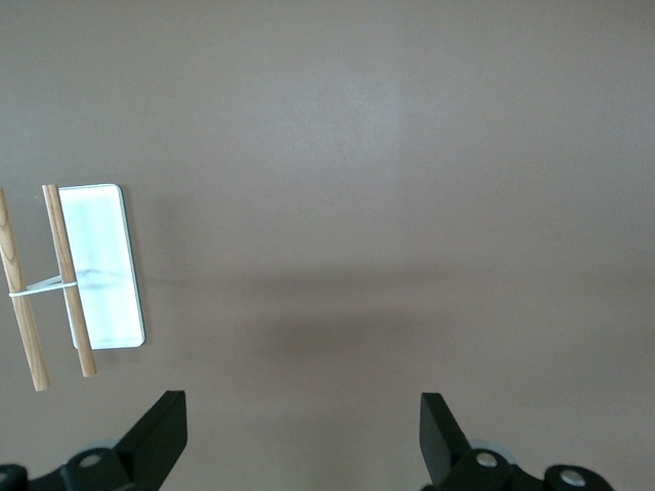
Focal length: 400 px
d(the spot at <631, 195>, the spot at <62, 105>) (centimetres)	79
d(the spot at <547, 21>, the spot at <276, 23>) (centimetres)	35
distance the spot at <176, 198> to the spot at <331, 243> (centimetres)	23
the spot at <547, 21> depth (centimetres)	50
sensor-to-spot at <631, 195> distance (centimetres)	54
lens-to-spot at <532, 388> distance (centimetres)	59
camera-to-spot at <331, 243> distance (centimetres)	56
